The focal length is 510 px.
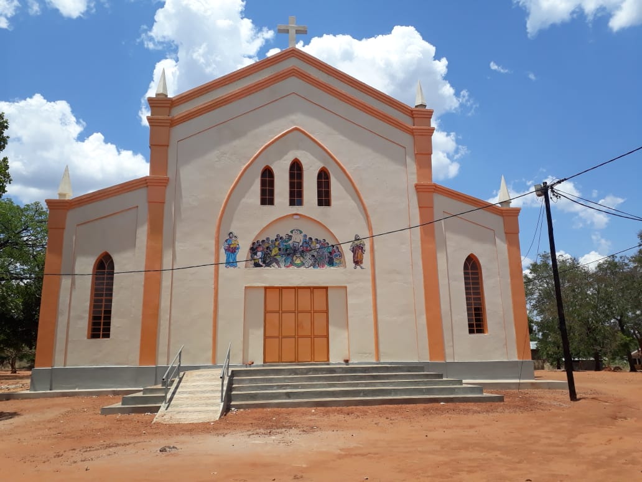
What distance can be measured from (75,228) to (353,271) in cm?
902

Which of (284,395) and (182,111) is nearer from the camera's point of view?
(284,395)

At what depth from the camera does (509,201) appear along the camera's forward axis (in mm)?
18047

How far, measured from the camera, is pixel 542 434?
368 inches

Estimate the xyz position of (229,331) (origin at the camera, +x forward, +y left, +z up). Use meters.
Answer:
(16.09, 2.87, -2.85)

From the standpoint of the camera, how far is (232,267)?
16.5 meters

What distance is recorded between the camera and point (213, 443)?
8836mm

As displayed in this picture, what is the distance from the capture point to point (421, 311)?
1680 cm

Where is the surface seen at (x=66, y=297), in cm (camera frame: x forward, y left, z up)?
(1573, 781, -175)

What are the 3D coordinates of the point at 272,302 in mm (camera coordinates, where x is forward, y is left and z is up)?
(16688, 1592, -2018)

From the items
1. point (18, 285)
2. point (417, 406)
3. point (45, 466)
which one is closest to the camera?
point (45, 466)

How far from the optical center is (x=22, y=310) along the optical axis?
2556 cm

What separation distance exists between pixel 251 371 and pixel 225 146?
757cm

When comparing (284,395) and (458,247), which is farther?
(458,247)

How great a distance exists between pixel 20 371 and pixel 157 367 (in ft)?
104

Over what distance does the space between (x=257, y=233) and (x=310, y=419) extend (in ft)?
23.7

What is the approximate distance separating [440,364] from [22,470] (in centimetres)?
1220

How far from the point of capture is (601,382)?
21.0 m

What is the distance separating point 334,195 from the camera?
17.5m

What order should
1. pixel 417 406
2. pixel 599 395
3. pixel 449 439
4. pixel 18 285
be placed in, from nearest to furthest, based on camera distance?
1. pixel 449 439
2. pixel 417 406
3. pixel 599 395
4. pixel 18 285

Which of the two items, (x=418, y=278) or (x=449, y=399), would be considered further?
(x=418, y=278)

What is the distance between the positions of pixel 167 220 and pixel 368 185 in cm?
682

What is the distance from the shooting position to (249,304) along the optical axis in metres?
16.5
